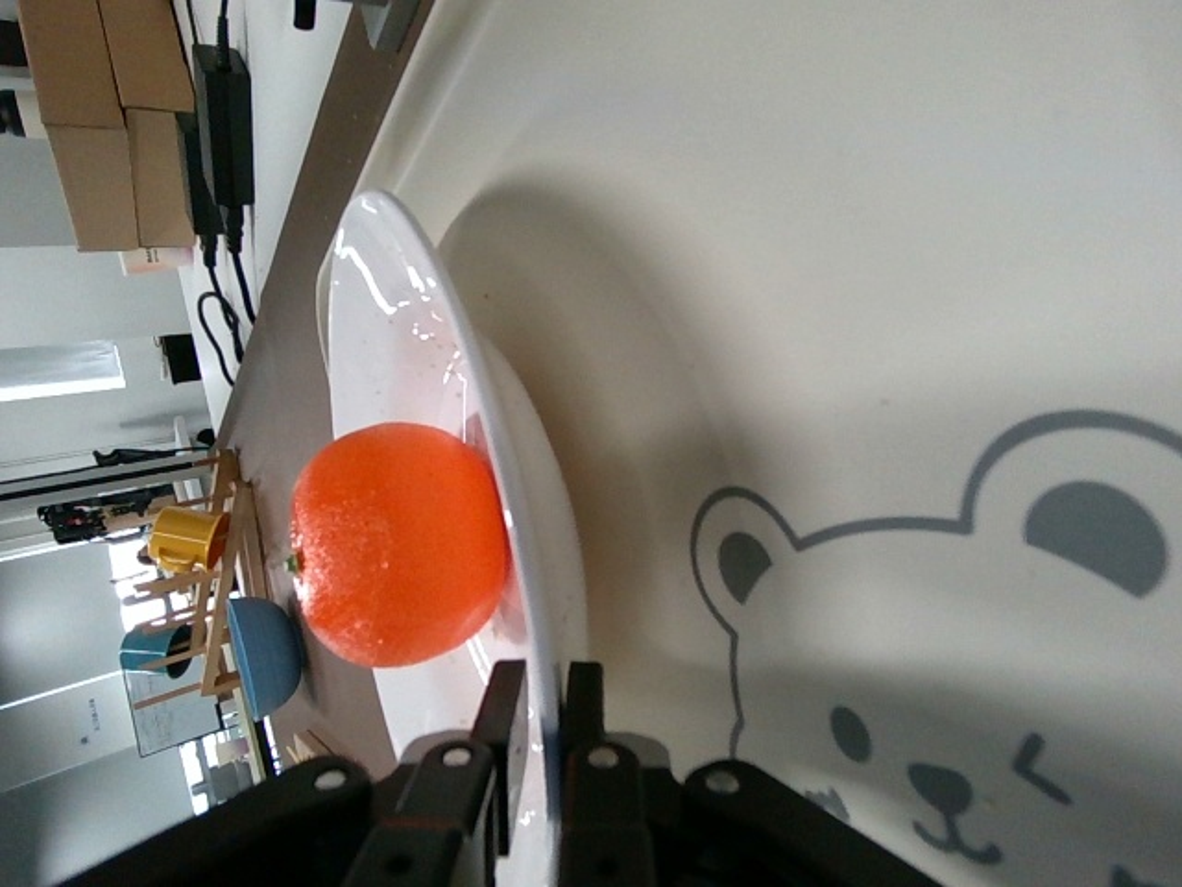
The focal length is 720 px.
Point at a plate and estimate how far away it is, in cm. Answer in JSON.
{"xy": [409, 359], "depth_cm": 24.3}
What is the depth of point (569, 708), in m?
0.137
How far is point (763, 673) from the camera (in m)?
0.157
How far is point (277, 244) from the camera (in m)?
0.501
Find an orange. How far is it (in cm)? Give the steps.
Position in the image: (399, 546)
Endpoints: (386, 423), (412, 662)
Apparent span = sqrt((412 - 386)**2 + (662 - 423)**2) = 240 px
Physical span ~ 6.8 cm
Depth = focal length * physical span / apparent span = 720 * 6.8 / 240 = 20.4 cm
